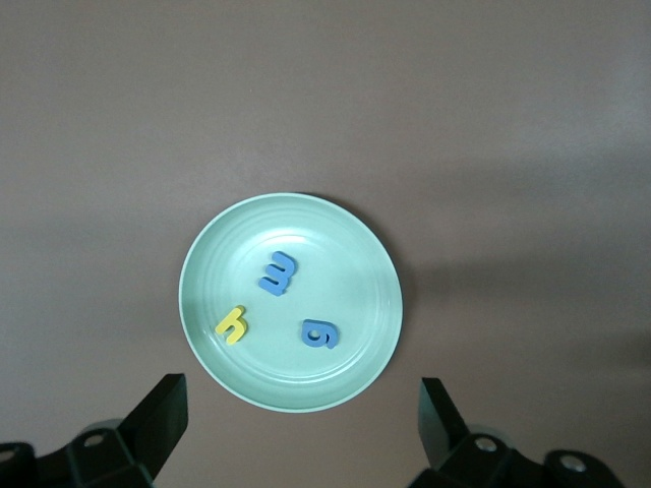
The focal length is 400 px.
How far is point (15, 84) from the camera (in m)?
0.372
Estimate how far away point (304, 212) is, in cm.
34.4
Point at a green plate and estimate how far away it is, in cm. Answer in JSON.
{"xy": [344, 285], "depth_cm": 35.6}
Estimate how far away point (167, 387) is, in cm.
13.6
